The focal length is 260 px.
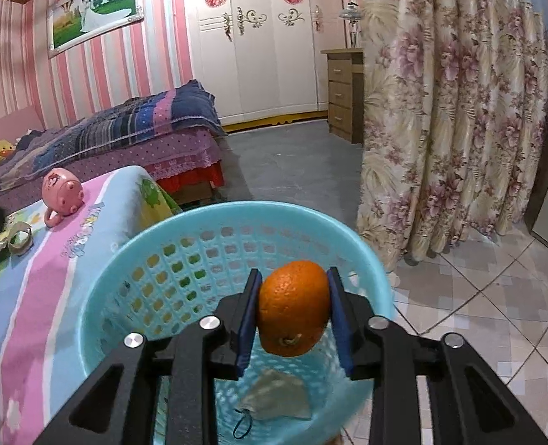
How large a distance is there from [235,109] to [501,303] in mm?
2499

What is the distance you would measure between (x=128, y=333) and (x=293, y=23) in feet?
8.90

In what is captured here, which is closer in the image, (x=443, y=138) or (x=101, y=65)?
(x=443, y=138)

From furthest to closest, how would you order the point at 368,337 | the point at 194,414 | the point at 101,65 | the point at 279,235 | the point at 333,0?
1. the point at 101,65
2. the point at 333,0
3. the point at 279,235
4. the point at 368,337
5. the point at 194,414

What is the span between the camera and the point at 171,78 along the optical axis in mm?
2461

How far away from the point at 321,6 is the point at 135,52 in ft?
6.92

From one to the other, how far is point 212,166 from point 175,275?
36.49 inches

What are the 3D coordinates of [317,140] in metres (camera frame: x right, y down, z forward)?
(0.349, -0.657, 1.977)

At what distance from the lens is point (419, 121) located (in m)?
0.47

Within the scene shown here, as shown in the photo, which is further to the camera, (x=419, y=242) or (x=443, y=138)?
(x=419, y=242)

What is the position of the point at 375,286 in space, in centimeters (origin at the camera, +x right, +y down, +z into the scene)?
(7.0, 4.6, 16.8)

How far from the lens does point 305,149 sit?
182.8 cm

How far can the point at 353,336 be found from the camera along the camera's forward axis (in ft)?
0.24

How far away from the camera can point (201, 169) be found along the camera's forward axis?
1.14 metres

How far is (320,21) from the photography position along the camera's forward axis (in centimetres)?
199.9

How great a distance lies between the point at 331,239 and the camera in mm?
234

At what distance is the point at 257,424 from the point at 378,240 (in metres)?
0.57

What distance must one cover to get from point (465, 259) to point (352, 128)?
1348mm

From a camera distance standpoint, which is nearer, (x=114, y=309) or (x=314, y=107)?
(x=114, y=309)

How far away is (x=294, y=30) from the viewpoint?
2006 mm

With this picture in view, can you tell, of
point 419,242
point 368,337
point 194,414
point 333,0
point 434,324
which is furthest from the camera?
point 333,0

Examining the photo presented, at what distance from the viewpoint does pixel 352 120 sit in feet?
5.72

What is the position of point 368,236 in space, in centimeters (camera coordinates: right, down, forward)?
(27.2, 4.3, 71.3)
